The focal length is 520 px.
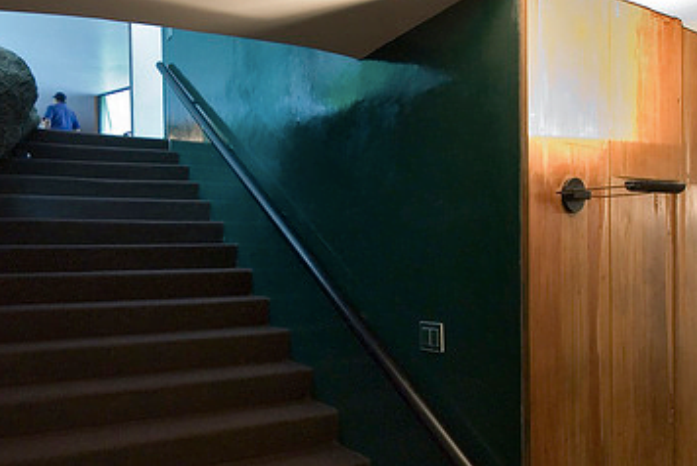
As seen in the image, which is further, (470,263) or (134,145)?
(134,145)

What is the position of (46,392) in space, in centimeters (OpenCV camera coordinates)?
(-129, 68, 199)

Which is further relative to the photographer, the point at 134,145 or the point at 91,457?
the point at 134,145

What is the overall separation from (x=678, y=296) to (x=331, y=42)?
164 centimetres

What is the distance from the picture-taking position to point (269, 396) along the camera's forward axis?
8.26 feet

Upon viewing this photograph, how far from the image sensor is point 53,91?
8.63 m

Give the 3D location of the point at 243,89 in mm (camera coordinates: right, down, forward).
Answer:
(-719, -951, 3462)

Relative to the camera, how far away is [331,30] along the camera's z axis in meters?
2.05

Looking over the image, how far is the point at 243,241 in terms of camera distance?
3331mm

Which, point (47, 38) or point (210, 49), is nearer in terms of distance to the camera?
point (210, 49)

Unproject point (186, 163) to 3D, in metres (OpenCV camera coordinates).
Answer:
(-1.39, -0.59, 4.28)

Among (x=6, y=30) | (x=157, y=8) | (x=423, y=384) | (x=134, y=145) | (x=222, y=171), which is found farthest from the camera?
(x=6, y=30)

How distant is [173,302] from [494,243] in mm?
1718

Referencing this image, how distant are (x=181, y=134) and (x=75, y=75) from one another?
5119 mm

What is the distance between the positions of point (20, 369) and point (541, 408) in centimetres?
207

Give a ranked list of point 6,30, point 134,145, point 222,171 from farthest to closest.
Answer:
point 6,30 > point 134,145 > point 222,171

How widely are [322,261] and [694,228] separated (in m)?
1.49

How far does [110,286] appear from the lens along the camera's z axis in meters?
2.74

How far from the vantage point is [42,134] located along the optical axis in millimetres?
4188

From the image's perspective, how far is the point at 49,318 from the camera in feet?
7.69

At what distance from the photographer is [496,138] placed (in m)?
1.82

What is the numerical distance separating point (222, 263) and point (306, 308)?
920 millimetres

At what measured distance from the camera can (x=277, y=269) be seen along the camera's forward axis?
296 centimetres
